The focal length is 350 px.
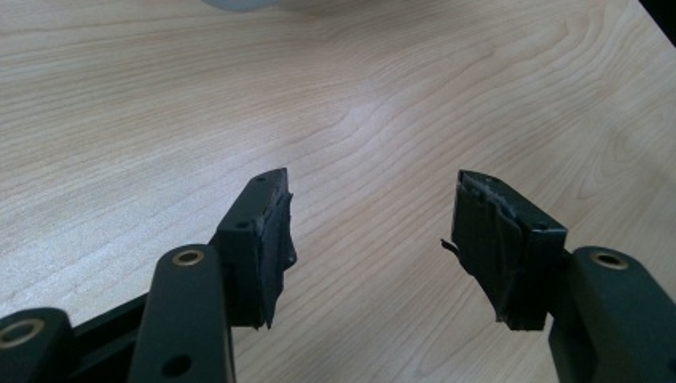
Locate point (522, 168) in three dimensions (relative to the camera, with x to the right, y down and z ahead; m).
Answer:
(0.128, -0.016, 0.240)

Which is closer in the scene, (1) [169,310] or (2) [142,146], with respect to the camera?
(1) [169,310]

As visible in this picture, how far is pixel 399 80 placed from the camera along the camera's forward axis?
22.3 centimetres

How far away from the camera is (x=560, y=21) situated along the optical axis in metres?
0.338

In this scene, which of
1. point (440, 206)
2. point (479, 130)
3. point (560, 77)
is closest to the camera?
point (440, 206)

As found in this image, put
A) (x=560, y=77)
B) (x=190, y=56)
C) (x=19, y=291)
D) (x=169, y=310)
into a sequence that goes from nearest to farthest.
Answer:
1. (x=169, y=310)
2. (x=19, y=291)
3. (x=190, y=56)
4. (x=560, y=77)

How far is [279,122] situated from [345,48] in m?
0.072

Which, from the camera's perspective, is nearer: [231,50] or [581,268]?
[581,268]

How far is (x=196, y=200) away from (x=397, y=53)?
0.530ft

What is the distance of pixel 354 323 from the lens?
15.8cm

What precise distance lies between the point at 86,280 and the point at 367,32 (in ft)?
0.667

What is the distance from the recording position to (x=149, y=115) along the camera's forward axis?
15.4cm

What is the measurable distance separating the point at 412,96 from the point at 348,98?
47 mm

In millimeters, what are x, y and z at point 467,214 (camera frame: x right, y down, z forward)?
(36, 6, 96)

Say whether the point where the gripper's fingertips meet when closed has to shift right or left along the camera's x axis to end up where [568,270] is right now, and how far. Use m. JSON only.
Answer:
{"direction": "right", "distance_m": 0.036}

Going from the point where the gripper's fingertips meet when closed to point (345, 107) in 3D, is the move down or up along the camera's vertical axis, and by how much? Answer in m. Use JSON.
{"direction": "up", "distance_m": 0.050}

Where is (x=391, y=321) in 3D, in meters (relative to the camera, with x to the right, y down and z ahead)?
(0.025, 0.062, 0.165)

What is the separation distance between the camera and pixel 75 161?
137 mm

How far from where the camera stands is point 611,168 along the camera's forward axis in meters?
0.285

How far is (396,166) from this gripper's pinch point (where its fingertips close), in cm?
9.1

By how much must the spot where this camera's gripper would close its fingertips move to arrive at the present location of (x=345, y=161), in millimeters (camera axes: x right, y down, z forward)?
(-6, -18, 74)

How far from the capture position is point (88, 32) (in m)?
0.156

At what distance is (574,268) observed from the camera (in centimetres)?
6.6

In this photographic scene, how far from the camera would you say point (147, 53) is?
0.537ft

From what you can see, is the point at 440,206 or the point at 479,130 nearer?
the point at 440,206

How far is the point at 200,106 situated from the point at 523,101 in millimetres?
236

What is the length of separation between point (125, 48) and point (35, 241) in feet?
0.304
